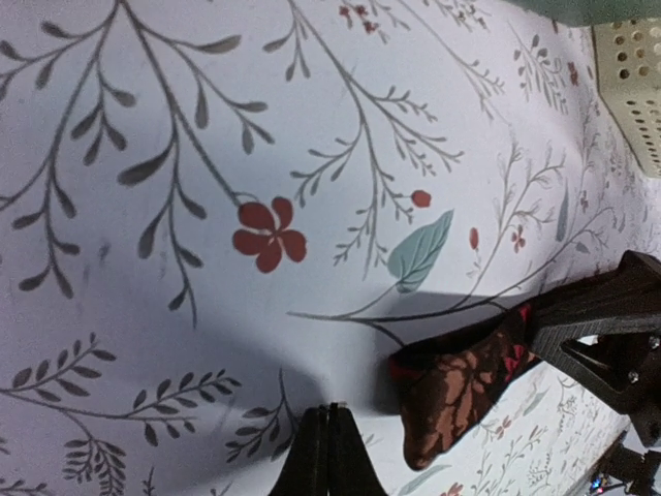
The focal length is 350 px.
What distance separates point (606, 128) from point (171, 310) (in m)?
0.290

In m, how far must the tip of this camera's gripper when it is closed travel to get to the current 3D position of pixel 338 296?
0.038

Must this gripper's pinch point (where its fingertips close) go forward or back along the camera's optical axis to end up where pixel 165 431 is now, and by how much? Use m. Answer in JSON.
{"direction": "back", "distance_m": 0.019}

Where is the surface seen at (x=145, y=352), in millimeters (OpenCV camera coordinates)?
(-42, 25, 71)

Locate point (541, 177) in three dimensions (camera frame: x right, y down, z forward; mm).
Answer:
(101, -31, 143)

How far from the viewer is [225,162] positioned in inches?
2.99

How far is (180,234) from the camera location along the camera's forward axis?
73 mm

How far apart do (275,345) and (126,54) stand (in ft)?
0.258

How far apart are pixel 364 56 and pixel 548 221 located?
12.3 centimetres

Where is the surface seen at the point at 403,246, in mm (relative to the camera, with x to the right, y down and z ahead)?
(23, 1, 104)

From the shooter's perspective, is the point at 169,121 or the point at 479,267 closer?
the point at 169,121

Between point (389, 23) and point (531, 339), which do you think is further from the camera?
point (531, 339)

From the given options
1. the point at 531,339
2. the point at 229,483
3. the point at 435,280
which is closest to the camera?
the point at 229,483

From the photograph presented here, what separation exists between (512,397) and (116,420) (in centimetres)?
17.5

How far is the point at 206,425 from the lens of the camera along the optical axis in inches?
3.12

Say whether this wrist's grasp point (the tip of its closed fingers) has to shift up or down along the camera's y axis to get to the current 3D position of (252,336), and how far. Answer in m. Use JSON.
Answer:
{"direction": "up", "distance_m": 0.029}

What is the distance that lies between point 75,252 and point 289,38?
7.2 centimetres

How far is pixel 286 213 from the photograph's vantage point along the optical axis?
0.085 m

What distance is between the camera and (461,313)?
0.398 ft

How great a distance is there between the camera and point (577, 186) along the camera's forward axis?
0.168m

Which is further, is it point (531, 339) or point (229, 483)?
point (531, 339)

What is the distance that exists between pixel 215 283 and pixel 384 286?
49 mm

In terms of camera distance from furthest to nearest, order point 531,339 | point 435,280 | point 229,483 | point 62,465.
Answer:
point 531,339
point 435,280
point 229,483
point 62,465

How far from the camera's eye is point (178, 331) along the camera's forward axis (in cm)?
7.4

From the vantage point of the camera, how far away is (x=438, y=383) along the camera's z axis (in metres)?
0.088

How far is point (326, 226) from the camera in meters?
0.090

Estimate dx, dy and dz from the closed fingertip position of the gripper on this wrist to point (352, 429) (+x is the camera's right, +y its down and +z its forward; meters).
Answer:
(0.006, -0.006, -0.015)
